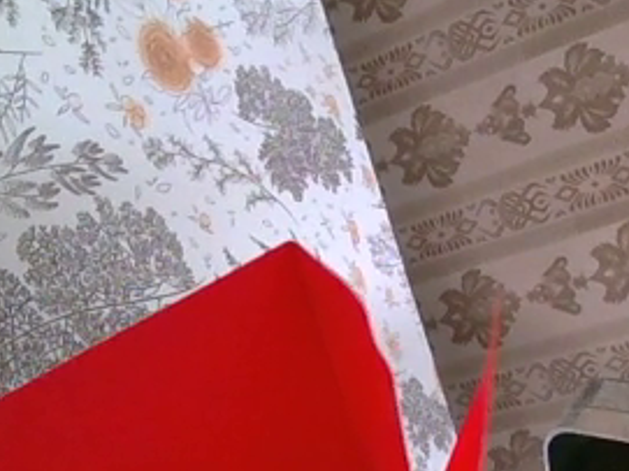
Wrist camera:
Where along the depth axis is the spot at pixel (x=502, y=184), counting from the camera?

About 731 millimeters

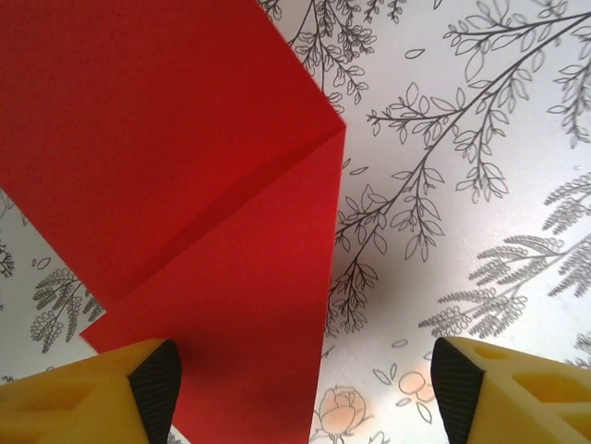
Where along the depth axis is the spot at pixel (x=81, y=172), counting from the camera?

About 105 millimeters

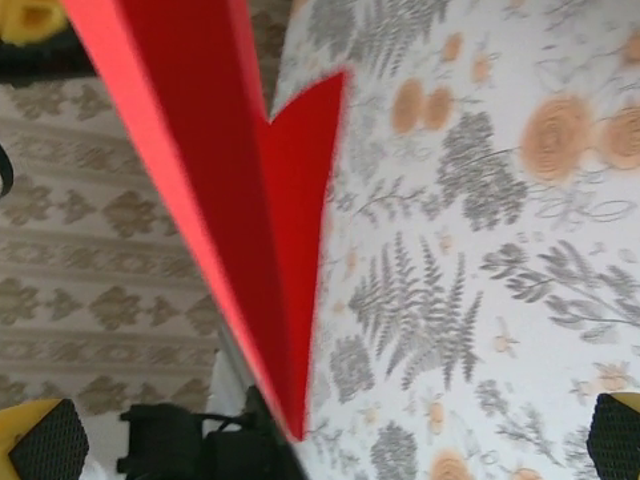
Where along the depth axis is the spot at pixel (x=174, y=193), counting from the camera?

About 129 millimeters

